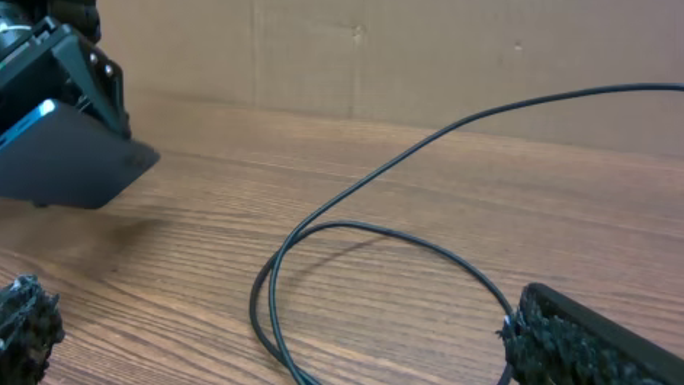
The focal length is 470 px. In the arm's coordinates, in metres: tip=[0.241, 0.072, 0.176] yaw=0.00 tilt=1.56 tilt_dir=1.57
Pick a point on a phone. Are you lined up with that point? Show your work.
Phone: at (58, 163)
Where the gripper would land, going straight down: below the image
Offset right in the image ≈ -0.155 m
Offset up in the image ≈ 0.199 m
Image right, in the arm's axes = (cos(yaw), sin(yaw)) = (cos(0.00), sin(0.00)) = (1.000, 0.000)
Image up, in the arm's axes = (-sin(yaw), cos(yaw)) = (0.000, 1.000)
Move = offset right * image right + offset up * image up = -0.155 * (1.000, 0.000) + 0.199 * (0.000, 1.000) = (-0.155, 0.199) m
Goal = tip + move = (0.241, 0.072) + (-0.155, 0.199) = (0.086, 0.271) m
Distance to move = sqrt((-0.155)^2 + 0.199^2) = 0.252 m
Lined up (within 0.02 m)? 0.252 >= 0.02, so no
